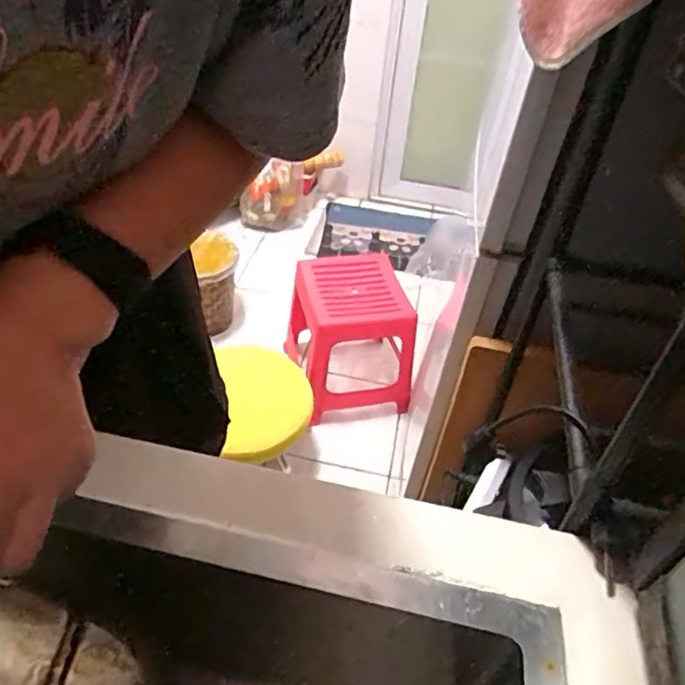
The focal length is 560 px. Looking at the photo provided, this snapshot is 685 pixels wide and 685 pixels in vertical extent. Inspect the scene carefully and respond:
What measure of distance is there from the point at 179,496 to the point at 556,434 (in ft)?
1.527

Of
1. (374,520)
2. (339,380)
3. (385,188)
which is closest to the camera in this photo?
(374,520)

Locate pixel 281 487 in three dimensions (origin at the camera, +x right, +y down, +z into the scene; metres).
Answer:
(-0.046, 0.109, 0.422)

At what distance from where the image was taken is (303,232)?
7.800ft

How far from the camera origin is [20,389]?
252 mm

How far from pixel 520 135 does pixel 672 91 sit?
178 millimetres

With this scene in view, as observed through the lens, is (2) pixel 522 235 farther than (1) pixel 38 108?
Yes

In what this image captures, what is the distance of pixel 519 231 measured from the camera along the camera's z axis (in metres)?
0.684

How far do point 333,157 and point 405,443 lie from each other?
4.723 feet

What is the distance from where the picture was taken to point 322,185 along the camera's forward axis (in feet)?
7.853

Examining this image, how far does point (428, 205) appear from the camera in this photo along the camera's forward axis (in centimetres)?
235.4

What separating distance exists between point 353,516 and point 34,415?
0.231 m

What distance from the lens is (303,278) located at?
56.65 inches

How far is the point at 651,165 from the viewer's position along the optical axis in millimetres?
475

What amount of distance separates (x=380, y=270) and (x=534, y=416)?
811 millimetres

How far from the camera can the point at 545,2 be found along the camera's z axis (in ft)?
1.455

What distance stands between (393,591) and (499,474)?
1.469 ft

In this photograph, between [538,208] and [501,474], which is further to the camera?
[501,474]

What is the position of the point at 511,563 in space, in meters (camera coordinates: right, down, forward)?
(0.117, 0.153, 0.391)

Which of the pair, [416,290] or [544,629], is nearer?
[544,629]

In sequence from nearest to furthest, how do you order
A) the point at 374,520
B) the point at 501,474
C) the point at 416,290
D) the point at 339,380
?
the point at 374,520, the point at 501,474, the point at 339,380, the point at 416,290

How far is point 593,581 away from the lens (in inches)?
15.20

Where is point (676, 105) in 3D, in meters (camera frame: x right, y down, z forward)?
(0.266, -0.189, 0.449)
